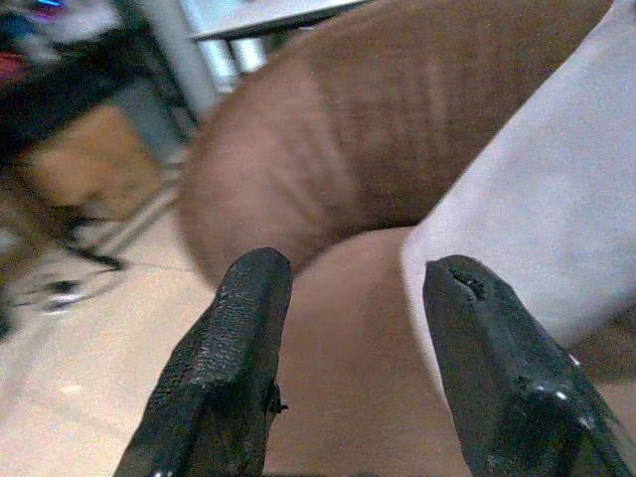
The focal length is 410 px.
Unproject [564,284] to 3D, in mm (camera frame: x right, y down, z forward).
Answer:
(209, 38, 342)

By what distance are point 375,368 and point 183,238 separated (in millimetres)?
372

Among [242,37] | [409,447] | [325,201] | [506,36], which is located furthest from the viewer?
[242,37]

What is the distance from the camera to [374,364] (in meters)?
0.529

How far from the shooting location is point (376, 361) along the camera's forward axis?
530 millimetres

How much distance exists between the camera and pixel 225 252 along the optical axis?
0.661 m

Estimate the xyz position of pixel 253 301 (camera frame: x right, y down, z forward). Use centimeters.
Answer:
(-1.2, 1.1, 7.3)

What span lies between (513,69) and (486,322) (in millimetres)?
628

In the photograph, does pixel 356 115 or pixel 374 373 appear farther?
pixel 356 115

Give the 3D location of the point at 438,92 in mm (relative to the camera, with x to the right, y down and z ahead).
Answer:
(187, -234, 635)

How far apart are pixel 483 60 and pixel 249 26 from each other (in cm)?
54.7

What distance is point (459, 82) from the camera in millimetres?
620

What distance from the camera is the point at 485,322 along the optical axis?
7.0 centimetres

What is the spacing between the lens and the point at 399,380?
1.656ft

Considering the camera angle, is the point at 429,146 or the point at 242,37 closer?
the point at 429,146

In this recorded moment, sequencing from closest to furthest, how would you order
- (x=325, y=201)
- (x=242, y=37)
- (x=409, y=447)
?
(x=409, y=447)
(x=325, y=201)
(x=242, y=37)

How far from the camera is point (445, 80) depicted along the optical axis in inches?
24.69

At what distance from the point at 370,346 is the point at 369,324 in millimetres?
38

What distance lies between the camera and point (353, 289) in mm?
647

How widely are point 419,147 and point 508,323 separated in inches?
25.40

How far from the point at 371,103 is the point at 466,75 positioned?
15.3 cm

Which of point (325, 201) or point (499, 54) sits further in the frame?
point (325, 201)

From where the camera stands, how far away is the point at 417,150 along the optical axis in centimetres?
67.9
